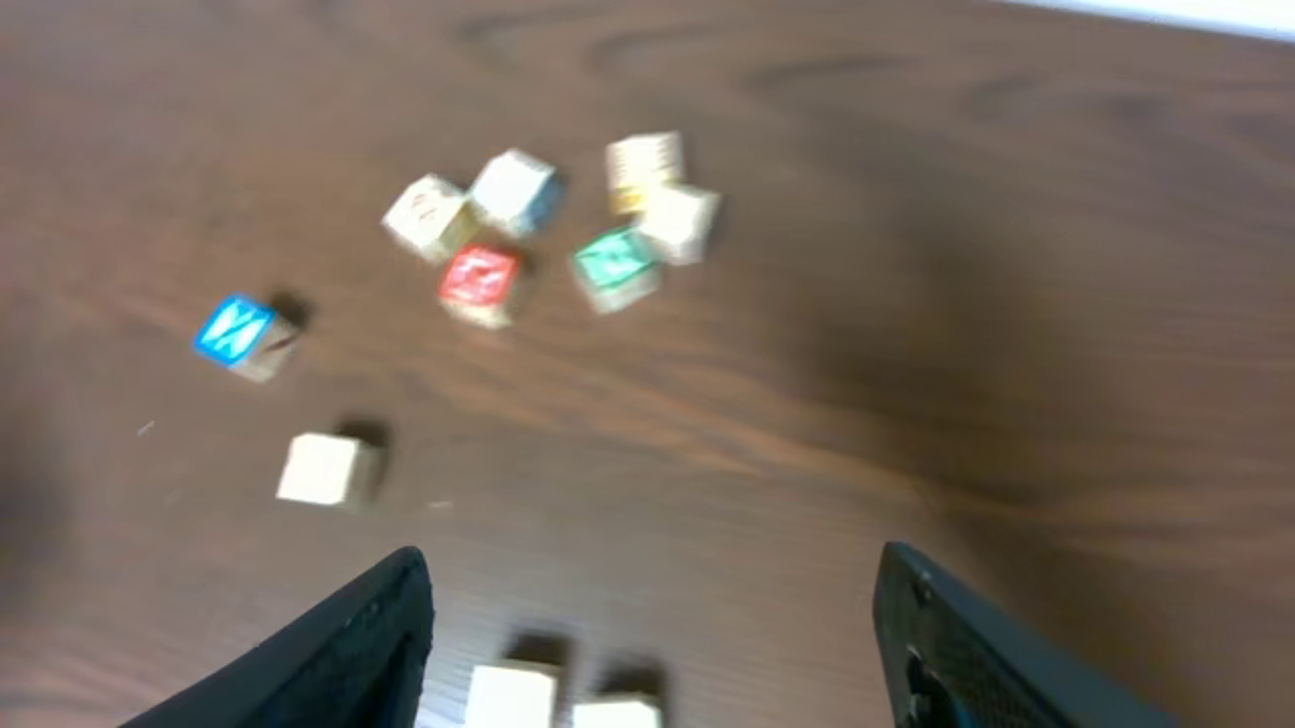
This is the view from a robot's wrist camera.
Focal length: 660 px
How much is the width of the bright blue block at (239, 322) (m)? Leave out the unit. 0.036
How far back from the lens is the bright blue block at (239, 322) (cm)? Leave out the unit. 34.3
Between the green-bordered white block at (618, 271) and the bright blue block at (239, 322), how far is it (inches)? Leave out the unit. 7.9
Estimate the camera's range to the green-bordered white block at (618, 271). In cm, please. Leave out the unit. 34.7
